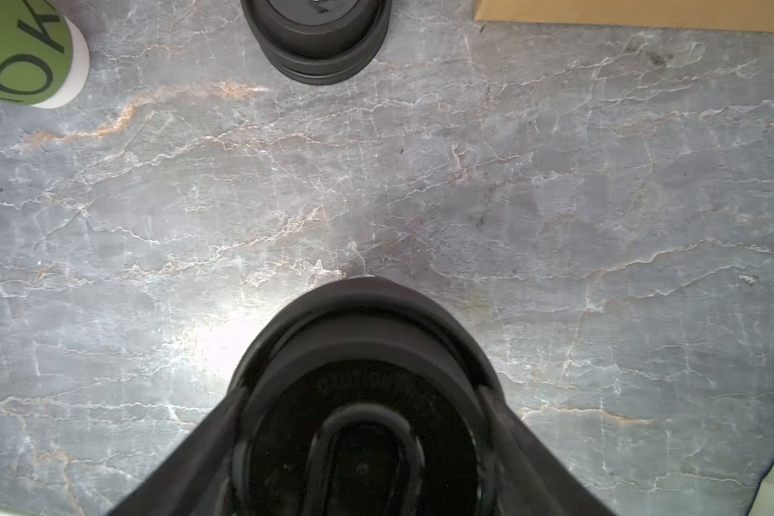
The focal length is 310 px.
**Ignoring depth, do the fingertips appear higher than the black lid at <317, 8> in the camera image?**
No.

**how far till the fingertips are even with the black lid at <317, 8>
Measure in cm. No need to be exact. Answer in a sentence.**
In the pointing direction, the distance still to close between the jaws and the black lid at <317, 8> is 14 cm.

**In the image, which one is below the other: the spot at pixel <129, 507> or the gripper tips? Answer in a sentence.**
In the image, the spot at pixel <129, 507> is below the gripper tips.

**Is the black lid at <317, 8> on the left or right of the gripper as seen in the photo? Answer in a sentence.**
The black lid at <317, 8> lies to the gripper's left.

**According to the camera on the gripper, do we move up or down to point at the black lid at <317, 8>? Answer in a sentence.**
For the fingers to point right at the black lid at <317, 8>, the wrist-cam view says move up.

